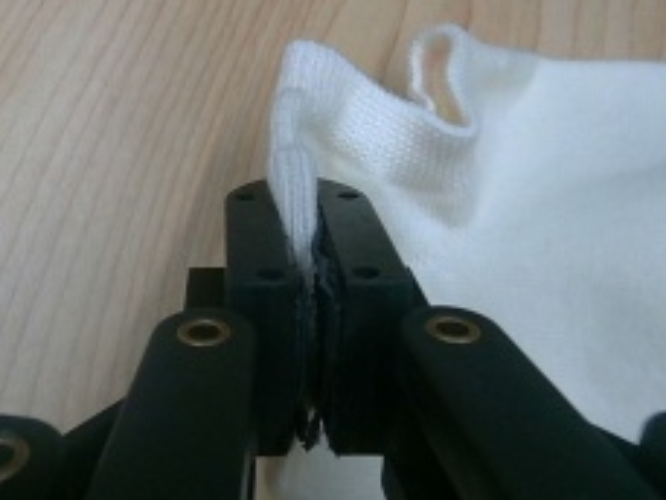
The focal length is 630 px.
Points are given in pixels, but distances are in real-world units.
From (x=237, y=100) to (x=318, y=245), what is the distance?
0.162 ft

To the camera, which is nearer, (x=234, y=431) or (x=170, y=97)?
(x=234, y=431)

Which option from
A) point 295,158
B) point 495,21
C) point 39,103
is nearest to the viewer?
point 295,158

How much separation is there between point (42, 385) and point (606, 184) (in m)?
0.107

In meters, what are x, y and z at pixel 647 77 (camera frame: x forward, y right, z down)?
(0.136, 0.063, -0.035)

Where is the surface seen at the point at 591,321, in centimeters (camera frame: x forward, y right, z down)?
(10.9, 4.2, 1.2)

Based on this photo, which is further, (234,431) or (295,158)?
(295,158)

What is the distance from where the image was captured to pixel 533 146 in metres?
0.123

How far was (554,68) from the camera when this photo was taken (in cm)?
13.5

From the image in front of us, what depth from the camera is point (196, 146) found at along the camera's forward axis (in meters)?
0.125

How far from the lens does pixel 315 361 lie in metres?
0.088

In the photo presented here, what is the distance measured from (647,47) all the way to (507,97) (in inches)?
1.84

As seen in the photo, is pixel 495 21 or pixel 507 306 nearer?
pixel 507 306

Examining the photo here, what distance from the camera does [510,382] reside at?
0.068 m

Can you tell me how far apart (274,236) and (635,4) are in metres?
0.114

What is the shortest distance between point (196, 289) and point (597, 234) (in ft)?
0.228

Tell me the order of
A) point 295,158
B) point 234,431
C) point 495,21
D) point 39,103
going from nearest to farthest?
1. point 234,431
2. point 295,158
3. point 39,103
4. point 495,21

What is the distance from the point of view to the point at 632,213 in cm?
11.7

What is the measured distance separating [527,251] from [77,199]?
3.28 inches

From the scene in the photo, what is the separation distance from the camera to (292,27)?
0.138 m

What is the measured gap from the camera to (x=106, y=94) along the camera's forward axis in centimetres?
12.6

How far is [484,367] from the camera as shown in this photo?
0.070 meters

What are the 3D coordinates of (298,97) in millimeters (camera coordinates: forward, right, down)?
(107, -6, -26)
